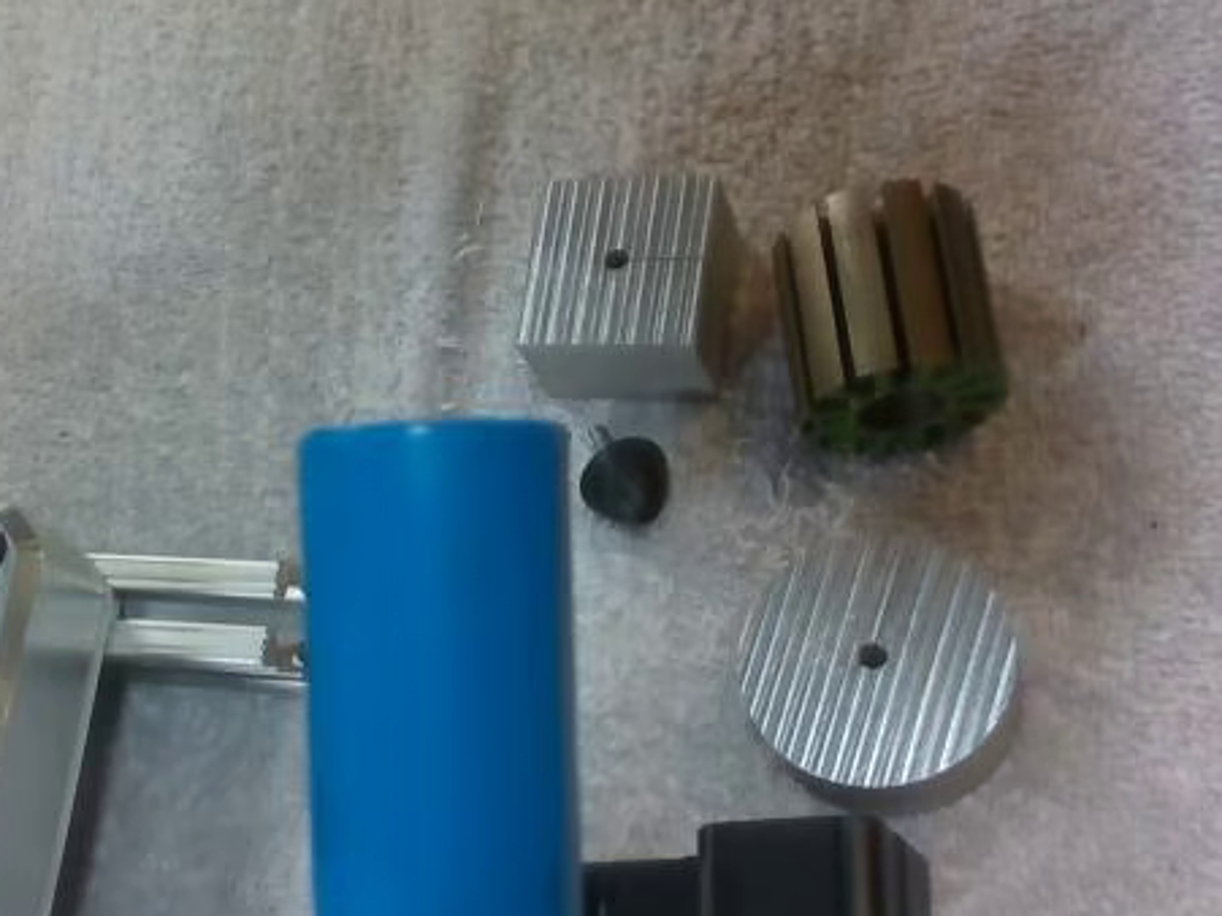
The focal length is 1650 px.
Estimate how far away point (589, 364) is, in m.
0.347
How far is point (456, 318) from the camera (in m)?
0.381
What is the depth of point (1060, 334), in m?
0.331
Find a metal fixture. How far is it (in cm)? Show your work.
Pixel: (881, 646)
Edges: (741, 674), (1017, 674)
Span in pixels = 1017 - 741 = 276 px
True span ≈ 5.0 cm
Depth = focal length · true span / span in pixels = 1650 · 5.0 / 276 = 29.9 cm
